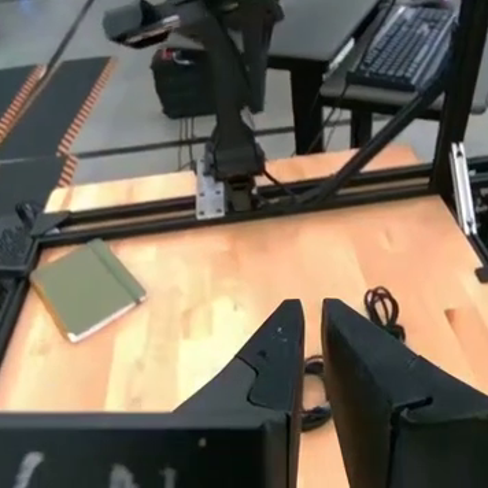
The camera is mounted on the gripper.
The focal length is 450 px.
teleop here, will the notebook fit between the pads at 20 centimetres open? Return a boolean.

True

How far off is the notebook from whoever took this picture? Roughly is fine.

It's roughly 70 centimetres from the lens.

